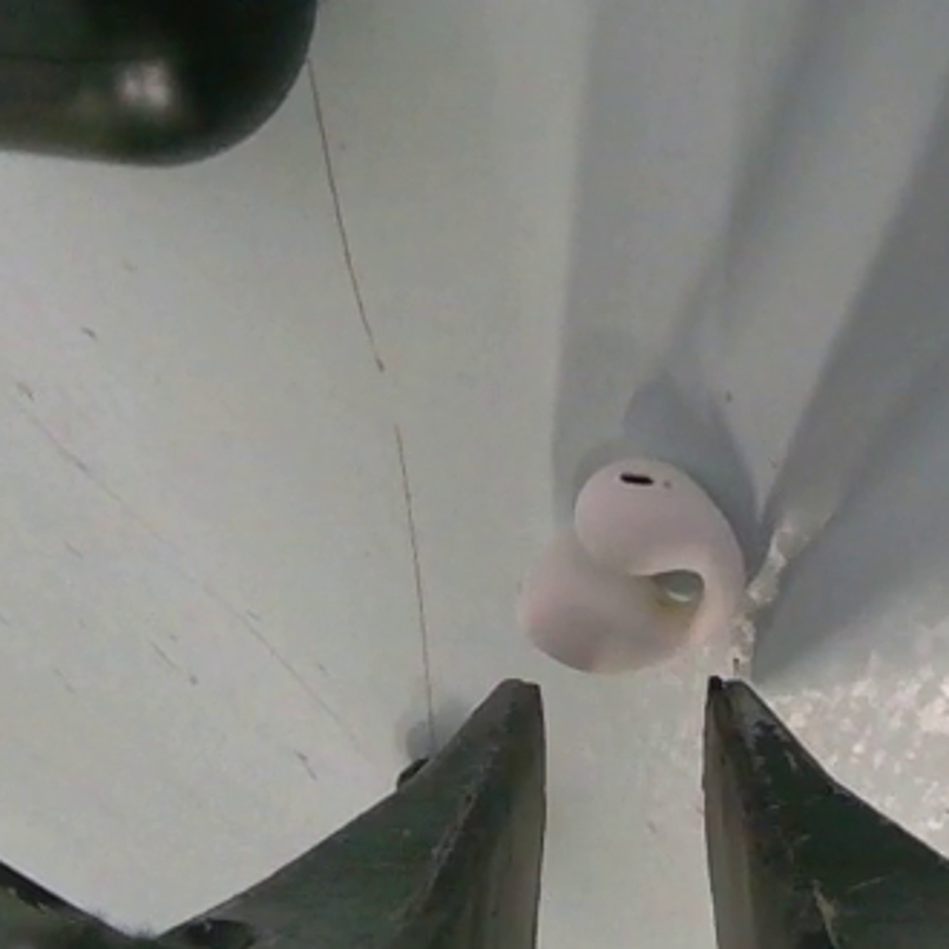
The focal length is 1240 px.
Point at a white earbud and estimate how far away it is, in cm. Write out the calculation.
Position in the image: (613, 613)
Opposite edges: (565, 532), (727, 632)
Size in the image = sqrt((727 - 565)^2 + (632 - 532)^2) = 190 px
Actual size ≈ 2.2 cm
Distance = focal length * actual size / size in the image = 1240 * 2.2 / 190 = 14.4 cm
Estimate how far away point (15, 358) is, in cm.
18.2
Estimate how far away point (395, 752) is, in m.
0.21
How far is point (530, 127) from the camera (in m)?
0.11
